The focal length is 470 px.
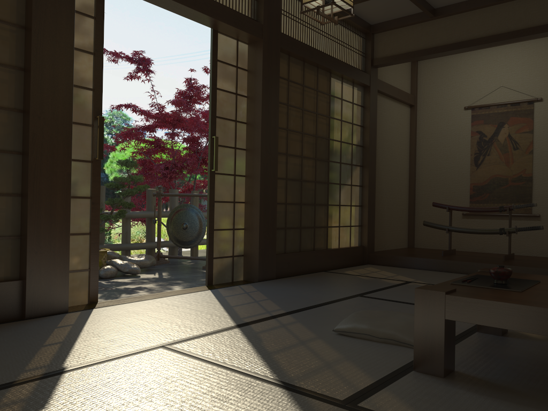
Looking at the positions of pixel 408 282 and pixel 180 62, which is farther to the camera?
pixel 180 62

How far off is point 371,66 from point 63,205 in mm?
4285

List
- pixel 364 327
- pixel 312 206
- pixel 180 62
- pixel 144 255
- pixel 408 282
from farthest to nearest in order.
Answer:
pixel 180 62, pixel 144 255, pixel 312 206, pixel 408 282, pixel 364 327

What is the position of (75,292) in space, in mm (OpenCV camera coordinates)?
(-1348, 589, 3217)

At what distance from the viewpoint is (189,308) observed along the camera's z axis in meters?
3.14

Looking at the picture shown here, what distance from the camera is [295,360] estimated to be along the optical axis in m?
2.11

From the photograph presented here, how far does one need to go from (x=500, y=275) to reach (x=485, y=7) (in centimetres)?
406

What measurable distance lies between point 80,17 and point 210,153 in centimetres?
145

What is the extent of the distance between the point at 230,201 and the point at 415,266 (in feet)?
8.14

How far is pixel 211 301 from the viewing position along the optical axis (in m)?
3.40

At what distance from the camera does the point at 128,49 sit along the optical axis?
33.4 feet

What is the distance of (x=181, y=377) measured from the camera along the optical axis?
187cm

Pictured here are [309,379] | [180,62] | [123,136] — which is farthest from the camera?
[180,62]

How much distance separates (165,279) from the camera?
5.04 meters

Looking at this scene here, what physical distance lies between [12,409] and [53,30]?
2.23 meters

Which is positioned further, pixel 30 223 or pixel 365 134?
pixel 365 134

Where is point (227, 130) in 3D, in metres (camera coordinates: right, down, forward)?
(-0.42, -0.68, 4.31)

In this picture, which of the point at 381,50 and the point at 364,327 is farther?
the point at 381,50

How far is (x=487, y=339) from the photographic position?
2.52 m

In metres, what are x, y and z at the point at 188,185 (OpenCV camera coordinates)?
(-1.58, -0.36, 8.77)

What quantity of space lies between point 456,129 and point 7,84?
18.6ft

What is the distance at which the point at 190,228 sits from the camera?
6.17 m

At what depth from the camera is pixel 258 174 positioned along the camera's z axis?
4.37m
